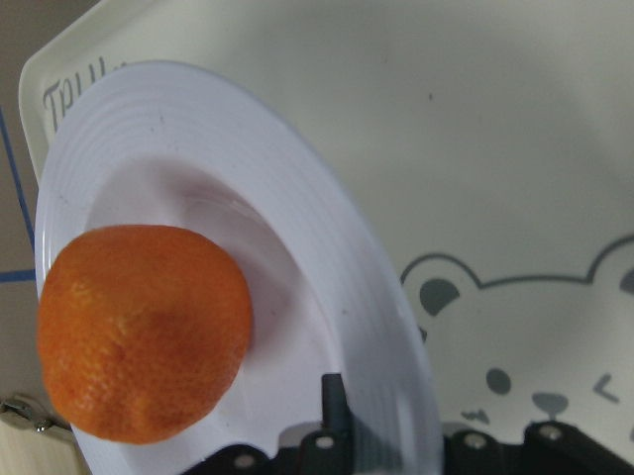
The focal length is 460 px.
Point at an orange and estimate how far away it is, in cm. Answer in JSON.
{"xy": [144, 314], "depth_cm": 12.9}
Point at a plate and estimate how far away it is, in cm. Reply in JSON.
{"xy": [165, 143], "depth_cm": 15.0}
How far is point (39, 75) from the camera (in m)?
0.30
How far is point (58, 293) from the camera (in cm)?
13.6
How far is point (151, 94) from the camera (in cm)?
14.6
